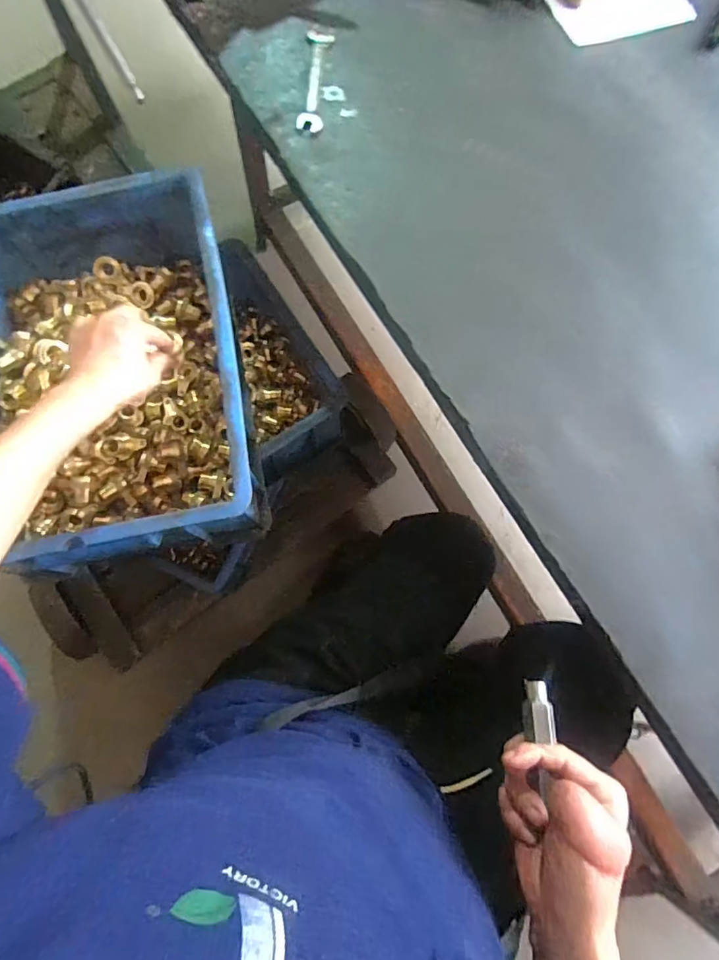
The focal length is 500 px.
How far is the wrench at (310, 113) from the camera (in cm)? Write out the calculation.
Opposite edges: (321, 31), (310, 134)
Actual size across the line of sight ≈ 11.5 cm
Apparent size = √((321 − 310)² + (134 − 31)²) = 104 px
Depth = focal length × actual size ÷ apparent size = 500 × 11.5 ÷ 104 = 55.3 cm
